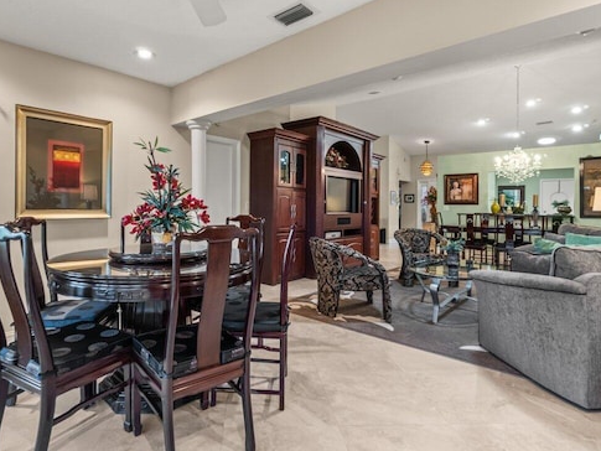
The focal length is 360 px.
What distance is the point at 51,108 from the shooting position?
3.13 m

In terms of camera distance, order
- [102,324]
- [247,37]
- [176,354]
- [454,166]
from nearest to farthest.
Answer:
[176,354], [102,324], [247,37], [454,166]

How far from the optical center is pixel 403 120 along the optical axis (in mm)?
8097

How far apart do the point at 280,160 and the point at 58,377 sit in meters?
4.01

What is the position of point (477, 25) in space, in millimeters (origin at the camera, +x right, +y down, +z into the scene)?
(1012, -1157, 2171)

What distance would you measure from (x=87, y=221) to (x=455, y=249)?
4030 millimetres

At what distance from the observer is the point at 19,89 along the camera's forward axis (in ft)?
9.60

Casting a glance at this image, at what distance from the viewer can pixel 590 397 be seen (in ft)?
7.18

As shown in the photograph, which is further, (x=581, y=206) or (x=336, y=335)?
(x=581, y=206)

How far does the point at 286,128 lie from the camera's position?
5.63m

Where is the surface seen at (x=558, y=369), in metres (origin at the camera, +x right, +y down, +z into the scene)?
(1.52, 0.86, 2.32)

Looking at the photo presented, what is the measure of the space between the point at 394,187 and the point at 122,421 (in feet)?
32.4

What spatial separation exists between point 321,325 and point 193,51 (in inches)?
112

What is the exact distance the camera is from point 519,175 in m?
8.37

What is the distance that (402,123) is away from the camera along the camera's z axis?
8341mm

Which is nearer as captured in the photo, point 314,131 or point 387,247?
point 314,131

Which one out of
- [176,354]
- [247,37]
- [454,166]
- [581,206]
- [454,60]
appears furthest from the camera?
[454,166]

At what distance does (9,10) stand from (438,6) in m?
2.96

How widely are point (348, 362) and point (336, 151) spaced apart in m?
4.14

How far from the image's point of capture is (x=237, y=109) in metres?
3.60

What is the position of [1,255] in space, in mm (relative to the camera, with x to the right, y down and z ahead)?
(-1220, 124, 1364)

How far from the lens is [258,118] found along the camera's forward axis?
207 inches

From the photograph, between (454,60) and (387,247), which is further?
(387,247)
